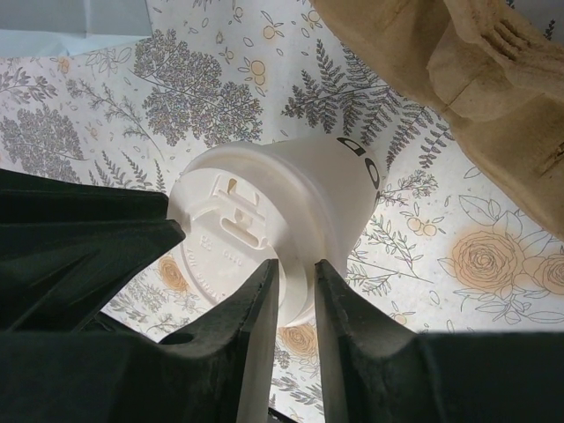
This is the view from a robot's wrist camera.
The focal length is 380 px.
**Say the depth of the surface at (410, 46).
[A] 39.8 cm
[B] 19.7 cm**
B

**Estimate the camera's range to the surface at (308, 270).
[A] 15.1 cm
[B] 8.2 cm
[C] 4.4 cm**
A

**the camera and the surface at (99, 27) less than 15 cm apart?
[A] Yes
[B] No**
B

